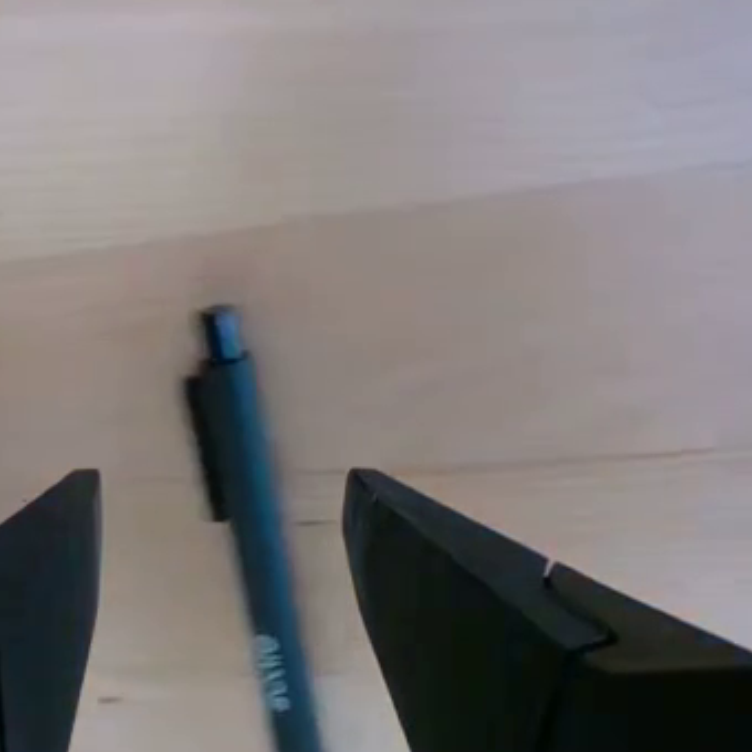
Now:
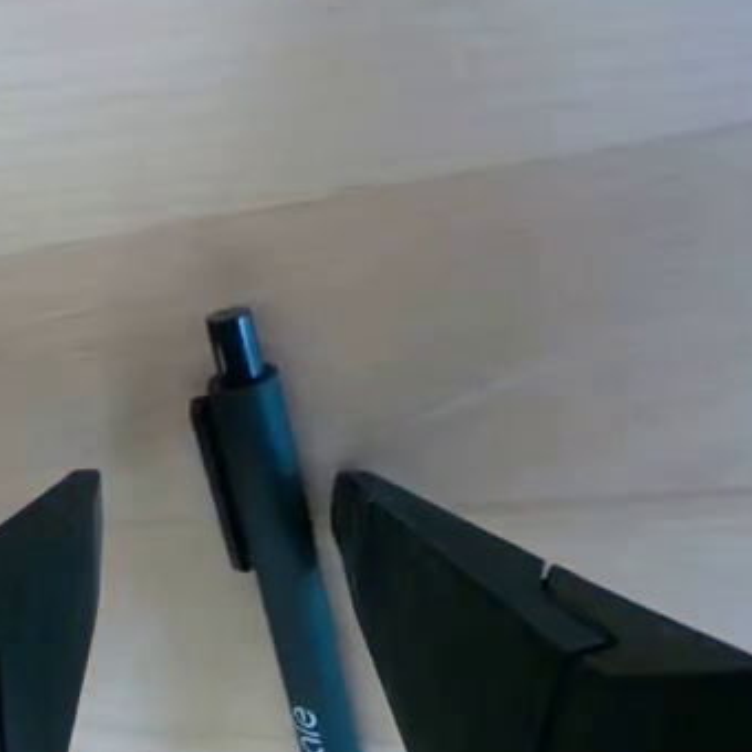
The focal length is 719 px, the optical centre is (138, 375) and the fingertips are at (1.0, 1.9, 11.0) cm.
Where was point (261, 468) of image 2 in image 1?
[237, 435]
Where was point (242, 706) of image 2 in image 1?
[209, 645]
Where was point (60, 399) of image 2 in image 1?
[74, 375]
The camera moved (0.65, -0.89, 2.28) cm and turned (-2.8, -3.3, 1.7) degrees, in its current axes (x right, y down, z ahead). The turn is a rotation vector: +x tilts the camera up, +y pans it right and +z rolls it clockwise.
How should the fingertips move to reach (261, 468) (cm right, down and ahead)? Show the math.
Match in image 1: (237, 435)
Lens distortion: small
Without the rotation = (237, 435) rotated by (2.8, 3.3, -1.7) degrees = (280, 397)
Parallax in y = 397 - 468 = -71 px
Pixels from centre = 397 - 375 = 22 px
Depth = (focal length * move down - pixels from centre * move ahead) / parallax = (719 * (-0.89) - 22 * 2.28) / (-71) = (-639.91 - 50.16) / (-71) = -690.07 / (-71) = 9.7 cm
Right of the camera = (x - centre x) * depth / focal length = (261 - 138) * 9.7 / 719 = 1.7 cm
Down from the camera = (y - centre y) * depth / focal length = (468 - 375) * 9.7 / 719 = 1.3 cm
Offset = (right, down, depth) - fingertips = (1.7, 1.3, 9.7) - (1.0, 1.9, 11.0) = (0.7, -0.6, -1.3) cm
Between the fingers? maybe
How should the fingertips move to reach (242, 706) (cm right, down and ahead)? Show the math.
Match in image 1: (209, 645)
Lens distortion: small
Without the rotation = (209, 645) rotated by (2.8, 3.3, -1.7) degrees = (257, 605)
Parallax in y = 605 - 706 = -101 px
Pixels from centre = 605 - 375 = 230 px
Depth = (focal length * move down - pixels from centre * move ahead) / parallax = (719 * (-0.89) - 230 * 2.28) / (-101) = (-639.91 - 524.4) / (-101) = -1164.31 / (-101) = 11.5 cm
Right of the camera = (x - centre x) * depth / focal length = (242 - 138) * 11.5 / 719 = 1.7 cm
Down from the camera = (y - centre y) * depth / focal length = (706 - 375) * 11.5 / 719 = 5.3 cm
Offset = (right, down, depth) - fingertips = (1.7, 5.3, 11.5) - (1.0, 1.9, 11.0) = (0.7, 3.4, 0.5) cm
Between the fingers? no
